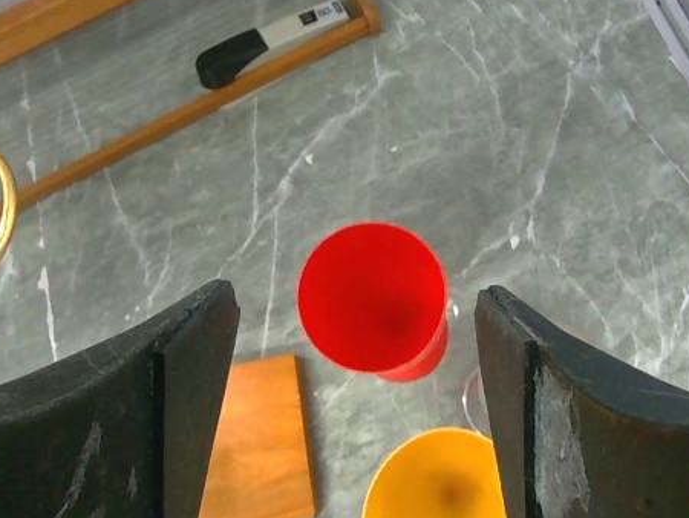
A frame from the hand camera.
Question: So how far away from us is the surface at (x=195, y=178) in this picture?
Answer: Its depth is about 55.6 centimetres.

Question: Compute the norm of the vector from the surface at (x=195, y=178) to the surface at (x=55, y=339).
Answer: approx 18.3 centimetres

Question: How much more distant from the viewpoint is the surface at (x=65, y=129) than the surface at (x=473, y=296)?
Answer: The gap is 11.2 centimetres.

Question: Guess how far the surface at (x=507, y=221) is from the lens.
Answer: Roughly 49.4 centimetres.

